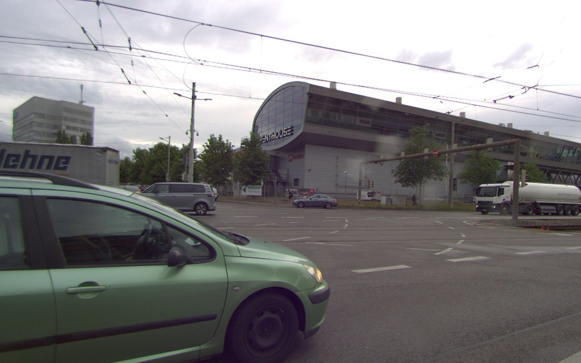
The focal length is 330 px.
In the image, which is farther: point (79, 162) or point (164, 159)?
point (164, 159)

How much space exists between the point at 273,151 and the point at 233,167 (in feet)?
37.9

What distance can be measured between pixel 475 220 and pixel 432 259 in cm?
1586

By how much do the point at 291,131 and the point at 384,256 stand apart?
43.8 m

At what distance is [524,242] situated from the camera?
11.7 m

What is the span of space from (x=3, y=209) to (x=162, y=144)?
67.0 meters

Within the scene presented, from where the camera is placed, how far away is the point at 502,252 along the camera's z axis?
9264 millimetres

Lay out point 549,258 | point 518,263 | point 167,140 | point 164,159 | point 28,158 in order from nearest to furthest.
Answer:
point 518,263
point 549,258
point 28,158
point 167,140
point 164,159

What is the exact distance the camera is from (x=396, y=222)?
1830 cm

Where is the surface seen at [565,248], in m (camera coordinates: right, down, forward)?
(8.89, 2.09, 10.51)

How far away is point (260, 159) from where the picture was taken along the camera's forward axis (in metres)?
44.5

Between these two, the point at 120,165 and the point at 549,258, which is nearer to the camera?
the point at 549,258

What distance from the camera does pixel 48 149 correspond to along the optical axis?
20.9m

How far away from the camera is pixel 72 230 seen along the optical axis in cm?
219

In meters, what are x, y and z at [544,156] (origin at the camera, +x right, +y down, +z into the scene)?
(60.85, -5.67, 78.54)

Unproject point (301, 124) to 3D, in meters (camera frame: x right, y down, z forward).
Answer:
(1.56, -7.82, 47.58)

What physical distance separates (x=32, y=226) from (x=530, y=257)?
10568 millimetres

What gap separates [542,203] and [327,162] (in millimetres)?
28934

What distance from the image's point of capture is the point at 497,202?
32.7m

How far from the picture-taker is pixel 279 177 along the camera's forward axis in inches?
2341

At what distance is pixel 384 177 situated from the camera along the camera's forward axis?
60.0 metres

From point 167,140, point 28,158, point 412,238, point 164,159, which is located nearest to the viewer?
point 412,238

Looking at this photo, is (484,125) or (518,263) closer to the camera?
(518,263)
